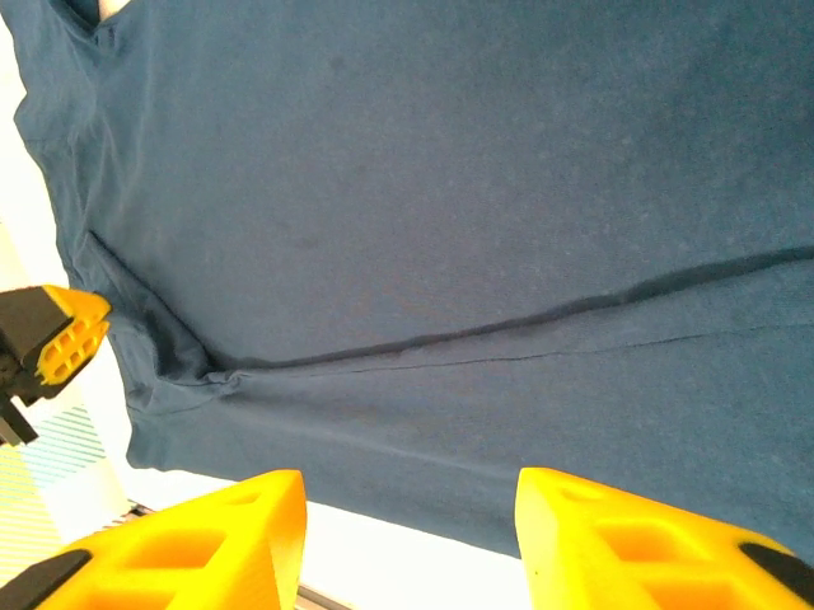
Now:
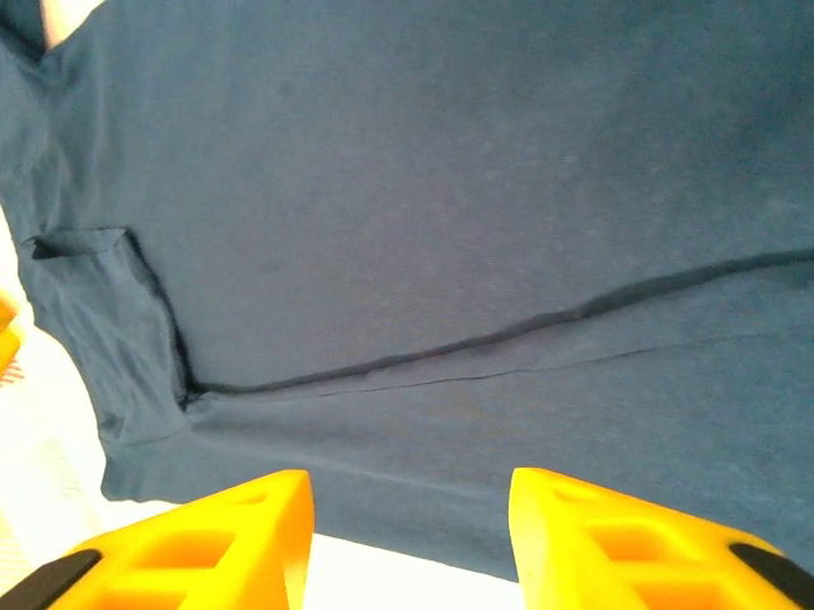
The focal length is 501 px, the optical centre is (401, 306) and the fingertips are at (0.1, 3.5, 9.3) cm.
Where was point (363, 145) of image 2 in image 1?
[413, 122]
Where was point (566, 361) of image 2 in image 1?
[608, 345]
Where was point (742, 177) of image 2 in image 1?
[807, 163]
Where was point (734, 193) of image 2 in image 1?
[798, 180]
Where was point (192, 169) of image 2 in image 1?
[238, 142]
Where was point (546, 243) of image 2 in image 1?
[596, 226]
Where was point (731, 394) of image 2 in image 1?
[779, 384]
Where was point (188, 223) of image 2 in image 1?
[230, 195]
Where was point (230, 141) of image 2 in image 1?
[278, 115]
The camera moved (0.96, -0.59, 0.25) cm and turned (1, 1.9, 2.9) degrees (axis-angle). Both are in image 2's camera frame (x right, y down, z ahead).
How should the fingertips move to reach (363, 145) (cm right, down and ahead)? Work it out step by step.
Match in image 1: (413, 122)
Lens distortion: small
Without the rotation = (413, 122) rotated by (-1, -1.9, -2.9) degrees = (387, 132)
Shift in x = 387 - 363 = 24 px
Pixels from centre = 387 - 401 = -14 px
Depth = (focal length * move right - pixels from centre * move ahead) / shift = (501 * 0.96 - (-14) * 0.25) / 24 = (480.96 - (-3.5)) / 24 = 484.46 / 24 = 20.2 cm
Right of the camera = (x - centre x) * depth / focal length = (363 - 401) * 20.2 / 501 = -1.5 cm
Down from the camera = (y - centre y) * depth / focal length = (145 - 306) * 20.2 / 501 = -6.5 cm
From the fingertips = (right, down, depth) - fingertips = (-1.5, -6.5, 20.2) - (0.1, 3.5, 9.3) = (-1.6, -10.0, 10.9) cm
Would the fingertips close on that exact spot? no
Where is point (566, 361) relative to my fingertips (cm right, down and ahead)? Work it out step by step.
Match in image 1: (608, 345)
Lens distortion: small
Without the rotation = (608, 345) rotated by (-1, -1.9, -2.9) degrees = (591, 343)
Shift in x = 591 - 566 = 25 px
Pixels from centre = 591 - 401 = 190 px
Depth = (focal length * move right - pixels from centre * move ahead) / shift = (501 * 0.96 - 190 * 0.25) / 25 = (480.96 - 47.5) / 25 = 433.46 / 25 = 17.3 cm
Right of the camera = (x - centre x) * depth / focal length = (566 - 401) * 17.3 / 501 = 5.7 cm
Down from the camera = (y - centre y) * depth / focal length = (361 - 306) * 17.3 / 501 = 1.9 cm
From the fingertips = (right, down, depth) - fingertips = (5.7, 1.9, 17.3) - (0.1, 3.5, 9.3) = (5.6, -1.6, 8.0) cm
Would the fingertips close on that exact spot? no
